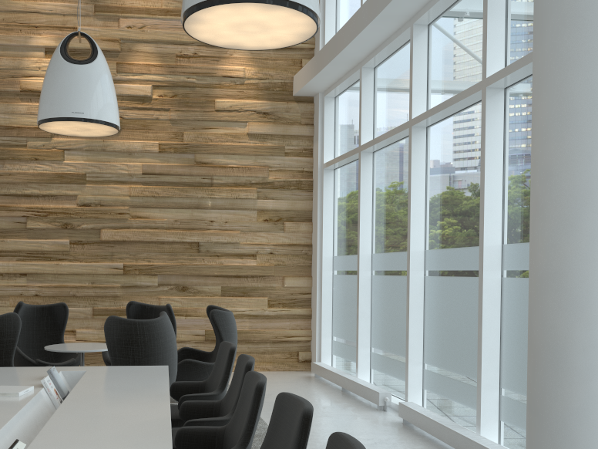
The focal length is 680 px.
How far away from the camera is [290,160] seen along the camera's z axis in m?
10.8

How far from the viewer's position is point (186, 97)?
10.6 m

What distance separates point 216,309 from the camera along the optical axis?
7.40 metres

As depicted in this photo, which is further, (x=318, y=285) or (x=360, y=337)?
(x=318, y=285)

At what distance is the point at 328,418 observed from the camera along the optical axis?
23.4 feet

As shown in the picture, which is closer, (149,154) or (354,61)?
(354,61)

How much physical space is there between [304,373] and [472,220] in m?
4.73

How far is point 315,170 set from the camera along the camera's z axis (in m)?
10.7

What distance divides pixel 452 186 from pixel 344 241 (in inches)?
129

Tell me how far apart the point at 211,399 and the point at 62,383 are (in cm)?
113

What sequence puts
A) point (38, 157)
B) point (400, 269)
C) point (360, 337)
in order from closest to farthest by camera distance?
1. point (400, 269)
2. point (360, 337)
3. point (38, 157)

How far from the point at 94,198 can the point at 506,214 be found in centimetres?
652

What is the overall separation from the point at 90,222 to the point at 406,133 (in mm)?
5016

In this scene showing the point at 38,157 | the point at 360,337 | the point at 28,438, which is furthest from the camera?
the point at 38,157

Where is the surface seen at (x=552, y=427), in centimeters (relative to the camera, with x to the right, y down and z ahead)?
(130, 104, 350)

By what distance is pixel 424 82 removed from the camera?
759 centimetres

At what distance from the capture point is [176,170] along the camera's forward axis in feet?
34.3

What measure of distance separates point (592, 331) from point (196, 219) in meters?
7.73

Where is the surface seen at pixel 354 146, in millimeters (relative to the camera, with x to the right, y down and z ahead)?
(767, -1077, 9778)

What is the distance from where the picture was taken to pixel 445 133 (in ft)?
23.3

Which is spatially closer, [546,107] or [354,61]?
[546,107]

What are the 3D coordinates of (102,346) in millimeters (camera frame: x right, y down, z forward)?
(-2167, 1340, 7344)

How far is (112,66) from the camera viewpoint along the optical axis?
1043 centimetres
